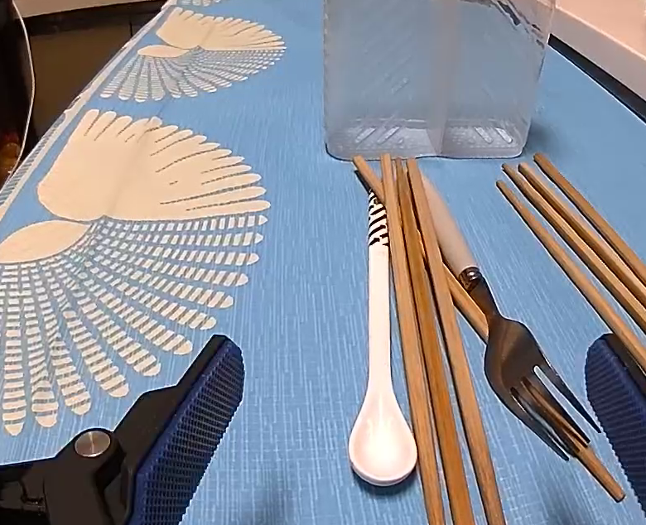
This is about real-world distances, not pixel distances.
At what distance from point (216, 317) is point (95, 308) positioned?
6.0 cm

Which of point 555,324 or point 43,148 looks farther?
point 43,148

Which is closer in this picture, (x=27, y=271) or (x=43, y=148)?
(x=27, y=271)

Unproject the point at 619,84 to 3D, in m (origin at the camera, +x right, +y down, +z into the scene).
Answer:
(0.306, -0.183, 0.443)

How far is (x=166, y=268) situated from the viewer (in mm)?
248

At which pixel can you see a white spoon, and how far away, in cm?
(381, 369), 19.6 cm

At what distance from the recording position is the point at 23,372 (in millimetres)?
192

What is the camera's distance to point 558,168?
12.59 inches

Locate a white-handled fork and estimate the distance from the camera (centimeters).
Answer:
(512,353), 18.8 centimeters

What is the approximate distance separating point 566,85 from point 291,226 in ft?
1.137

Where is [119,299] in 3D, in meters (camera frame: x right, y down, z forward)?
(-0.098, 0.019, 0.230)

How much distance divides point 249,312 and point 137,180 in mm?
135

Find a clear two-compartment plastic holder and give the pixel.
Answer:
[439, 46]

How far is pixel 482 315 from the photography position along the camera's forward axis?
0.704 feet

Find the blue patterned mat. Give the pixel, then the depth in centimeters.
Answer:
(267, 162), 32.4 centimeters

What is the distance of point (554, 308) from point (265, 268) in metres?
0.140

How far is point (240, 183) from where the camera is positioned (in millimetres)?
305

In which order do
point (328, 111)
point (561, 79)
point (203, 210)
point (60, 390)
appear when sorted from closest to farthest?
point (60, 390)
point (203, 210)
point (328, 111)
point (561, 79)

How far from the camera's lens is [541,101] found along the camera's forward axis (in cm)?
40.8

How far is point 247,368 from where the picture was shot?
20.6 cm

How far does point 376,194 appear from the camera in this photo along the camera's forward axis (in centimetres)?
29.5
